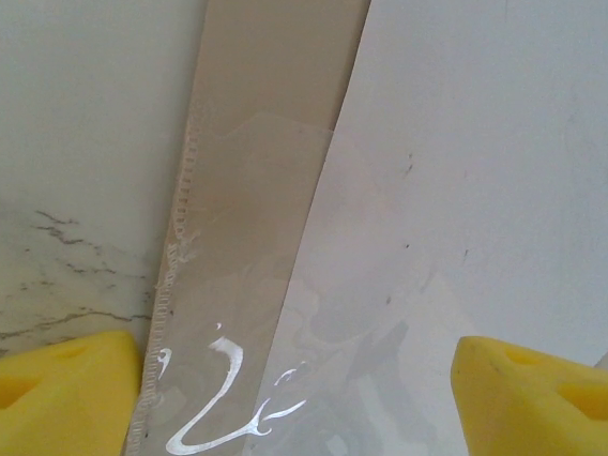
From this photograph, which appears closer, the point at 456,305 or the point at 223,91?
the point at 223,91

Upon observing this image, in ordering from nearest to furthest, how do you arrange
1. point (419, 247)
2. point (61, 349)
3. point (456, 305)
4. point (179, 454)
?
point (61, 349), point (179, 454), point (419, 247), point (456, 305)

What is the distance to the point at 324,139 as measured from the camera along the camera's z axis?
3.98 inches

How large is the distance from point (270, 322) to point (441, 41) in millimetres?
87

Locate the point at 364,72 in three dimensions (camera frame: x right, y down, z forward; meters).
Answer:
(0.015, -0.038, 0.102)

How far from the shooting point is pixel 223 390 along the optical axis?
104 mm

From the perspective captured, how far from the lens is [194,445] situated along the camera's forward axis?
0.105 metres

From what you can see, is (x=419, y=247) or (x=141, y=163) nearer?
(x=141, y=163)

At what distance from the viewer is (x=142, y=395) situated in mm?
93

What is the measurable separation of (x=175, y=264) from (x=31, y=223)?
0.028 meters

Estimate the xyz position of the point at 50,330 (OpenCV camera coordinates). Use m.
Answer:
(-0.049, 0.020, 0.079)

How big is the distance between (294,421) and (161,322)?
0.056 metres

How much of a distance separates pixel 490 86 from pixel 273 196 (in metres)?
0.081

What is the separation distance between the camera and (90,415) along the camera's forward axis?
0.075 metres

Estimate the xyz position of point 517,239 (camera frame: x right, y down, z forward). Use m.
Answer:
(0.079, 0.004, 0.157)

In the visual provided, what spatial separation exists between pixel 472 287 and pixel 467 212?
31 millimetres

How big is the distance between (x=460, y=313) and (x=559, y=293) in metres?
0.070

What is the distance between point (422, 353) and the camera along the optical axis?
146 millimetres

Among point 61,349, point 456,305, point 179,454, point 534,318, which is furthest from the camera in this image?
point 534,318

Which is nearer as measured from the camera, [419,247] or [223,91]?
[223,91]

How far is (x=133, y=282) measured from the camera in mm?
85

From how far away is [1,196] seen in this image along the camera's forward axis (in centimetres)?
6.9

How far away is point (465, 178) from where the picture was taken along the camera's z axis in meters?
0.132
